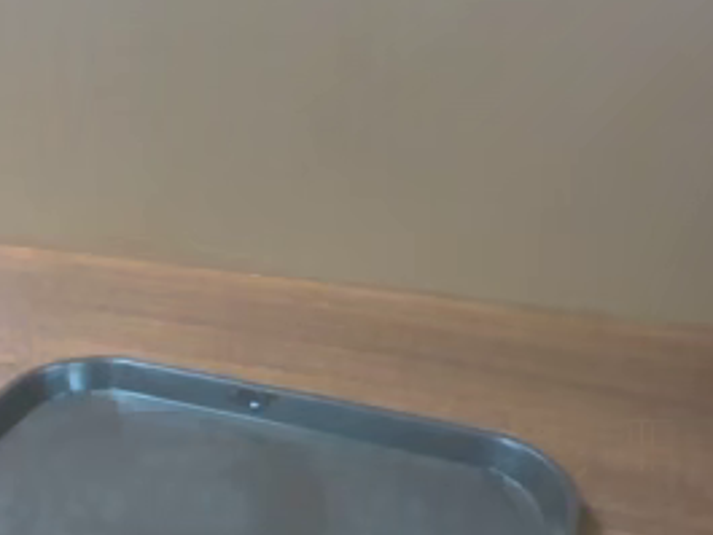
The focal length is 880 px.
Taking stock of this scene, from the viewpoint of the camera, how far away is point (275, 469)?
0.42m

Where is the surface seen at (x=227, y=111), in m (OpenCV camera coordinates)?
(-0.092, -0.109, 0.610)

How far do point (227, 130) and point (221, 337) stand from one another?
0.508 ft

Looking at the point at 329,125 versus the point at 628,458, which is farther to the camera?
the point at 329,125

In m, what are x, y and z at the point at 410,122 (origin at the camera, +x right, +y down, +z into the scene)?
(0.034, -0.097, 0.592)

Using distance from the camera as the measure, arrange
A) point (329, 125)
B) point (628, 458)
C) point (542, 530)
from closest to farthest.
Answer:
point (542, 530)
point (628, 458)
point (329, 125)

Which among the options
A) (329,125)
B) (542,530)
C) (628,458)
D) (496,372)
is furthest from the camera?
(329,125)

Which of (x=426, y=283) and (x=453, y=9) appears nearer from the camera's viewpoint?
(x=453, y=9)

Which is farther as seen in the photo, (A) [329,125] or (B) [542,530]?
(A) [329,125]

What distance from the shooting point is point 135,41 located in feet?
1.97

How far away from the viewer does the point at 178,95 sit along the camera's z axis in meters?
0.61

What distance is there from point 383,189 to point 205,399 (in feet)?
0.70

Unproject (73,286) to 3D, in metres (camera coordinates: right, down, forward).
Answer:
(-0.205, 0.014, 0.616)

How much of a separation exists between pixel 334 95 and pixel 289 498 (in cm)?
29.3

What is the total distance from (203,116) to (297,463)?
286mm

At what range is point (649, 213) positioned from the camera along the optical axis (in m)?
0.59

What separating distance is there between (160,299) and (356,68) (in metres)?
0.21

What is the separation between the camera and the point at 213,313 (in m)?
0.59

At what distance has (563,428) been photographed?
1.578 ft

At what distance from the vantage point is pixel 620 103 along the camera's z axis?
22.21 inches

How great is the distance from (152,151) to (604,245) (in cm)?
32.5

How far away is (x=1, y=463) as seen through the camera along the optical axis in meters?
0.41

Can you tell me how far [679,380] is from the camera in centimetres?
54.0
